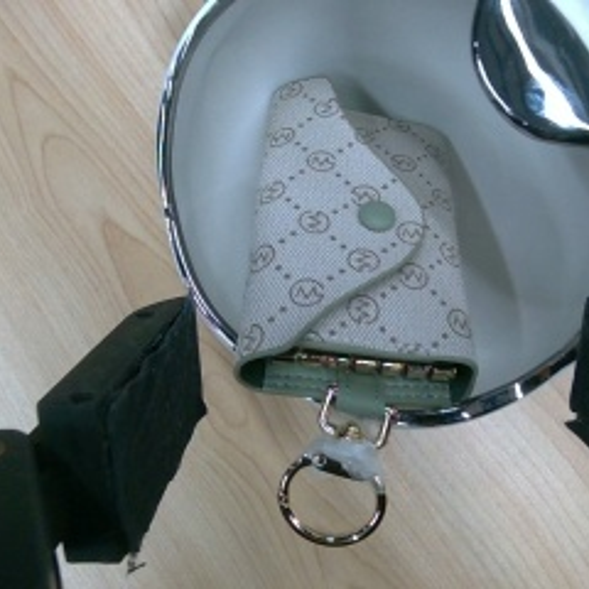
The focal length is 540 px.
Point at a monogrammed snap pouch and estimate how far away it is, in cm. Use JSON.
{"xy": [357, 317], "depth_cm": 13.7}
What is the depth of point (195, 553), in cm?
21.6
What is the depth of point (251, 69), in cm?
16.9
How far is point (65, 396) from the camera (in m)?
0.065
